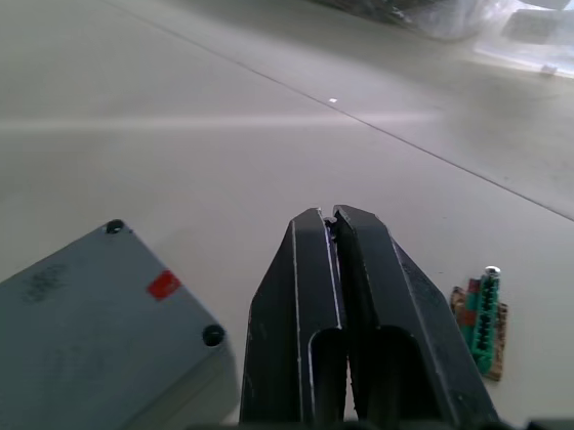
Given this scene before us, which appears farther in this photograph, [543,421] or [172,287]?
[172,287]

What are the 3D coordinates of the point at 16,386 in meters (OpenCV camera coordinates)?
(-0.079, 0.050, 0.116)

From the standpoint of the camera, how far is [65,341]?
0.412 feet

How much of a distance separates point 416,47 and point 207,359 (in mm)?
360

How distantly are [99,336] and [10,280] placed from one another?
47 millimetres

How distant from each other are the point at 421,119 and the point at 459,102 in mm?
43

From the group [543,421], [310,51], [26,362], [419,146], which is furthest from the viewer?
[310,51]

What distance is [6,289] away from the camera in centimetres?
14.0

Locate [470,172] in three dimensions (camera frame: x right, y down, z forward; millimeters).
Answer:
(120, -28, 259)

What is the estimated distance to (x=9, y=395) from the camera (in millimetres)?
115

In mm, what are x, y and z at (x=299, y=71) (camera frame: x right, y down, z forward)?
(11, -130, 357)

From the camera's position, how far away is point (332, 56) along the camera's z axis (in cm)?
37.5

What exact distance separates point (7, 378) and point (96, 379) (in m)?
0.027

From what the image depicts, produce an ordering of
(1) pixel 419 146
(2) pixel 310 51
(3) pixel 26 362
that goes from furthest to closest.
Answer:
1. (2) pixel 310 51
2. (1) pixel 419 146
3. (3) pixel 26 362

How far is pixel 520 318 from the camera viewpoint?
17.9 cm

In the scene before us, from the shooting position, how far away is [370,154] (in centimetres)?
27.3

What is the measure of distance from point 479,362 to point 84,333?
0.483 ft

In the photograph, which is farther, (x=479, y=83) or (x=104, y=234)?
(x=479, y=83)

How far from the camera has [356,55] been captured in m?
0.374

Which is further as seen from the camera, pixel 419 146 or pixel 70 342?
pixel 419 146

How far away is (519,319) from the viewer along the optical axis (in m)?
0.179

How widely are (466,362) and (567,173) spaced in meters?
0.253

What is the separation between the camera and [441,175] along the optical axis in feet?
0.839
